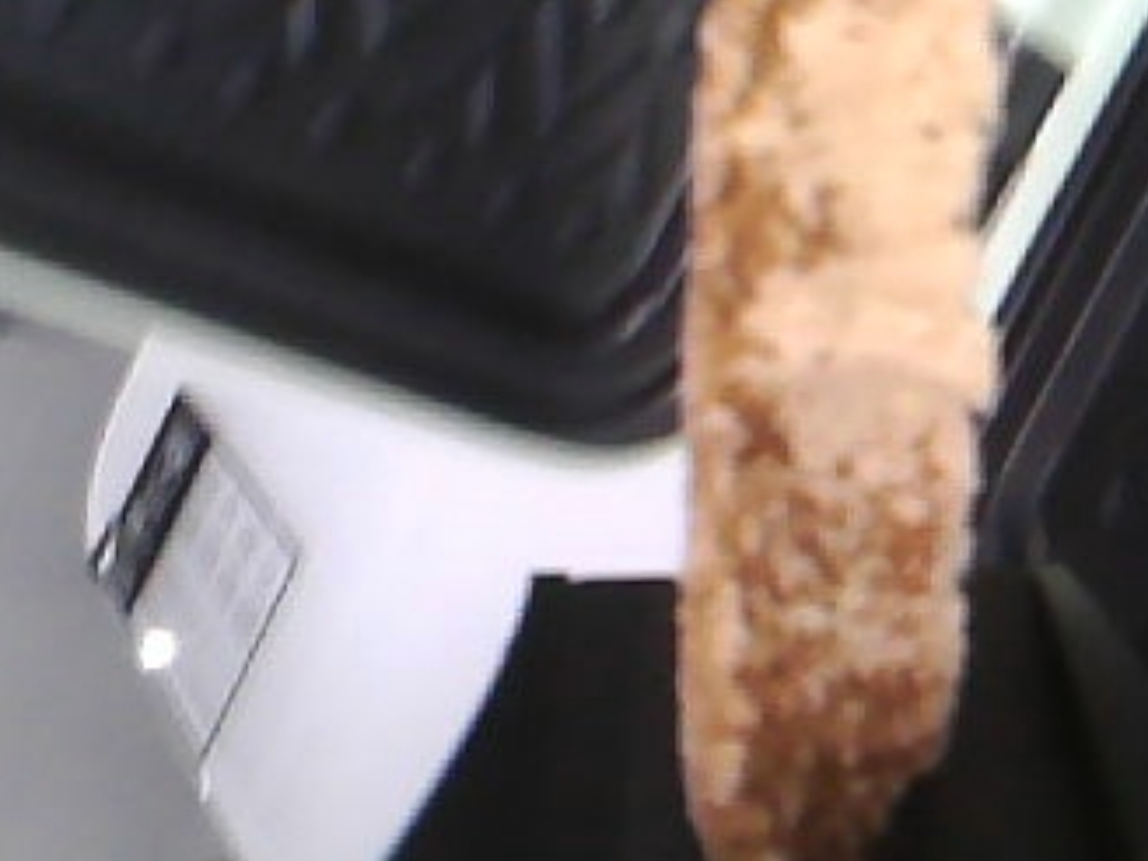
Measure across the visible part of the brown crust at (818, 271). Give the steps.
Real size ≈ 1.3 cm
Opposite edges: (692, 266), (972, 278)
Apparent size = √((972 - 692)² + (278 - 266)²) = 280 px
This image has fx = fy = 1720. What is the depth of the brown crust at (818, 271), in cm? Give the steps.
Depth = focal length × real size / apparent size = 1720 × 1.3 / 280 = 8.0 cm
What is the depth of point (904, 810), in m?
0.086
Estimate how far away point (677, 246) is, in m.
0.261
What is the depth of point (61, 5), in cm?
21.4
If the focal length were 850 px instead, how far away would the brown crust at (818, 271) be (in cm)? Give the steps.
Depth = focal length × real size / apparent size = 850 × 1.3 / 280 = 3.9 cm
